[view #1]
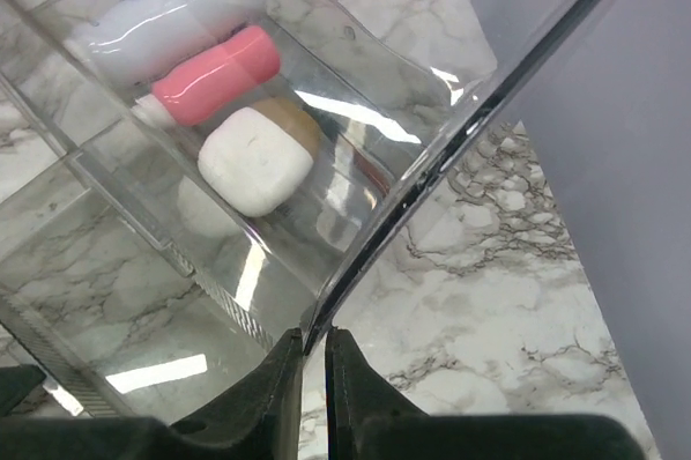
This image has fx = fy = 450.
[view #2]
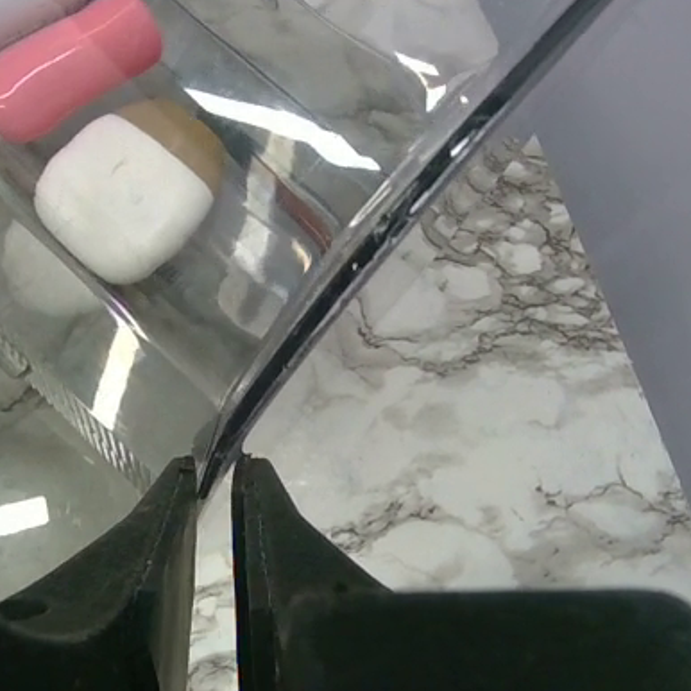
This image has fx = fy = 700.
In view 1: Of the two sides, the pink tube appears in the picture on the left.
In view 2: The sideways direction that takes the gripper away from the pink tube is right.
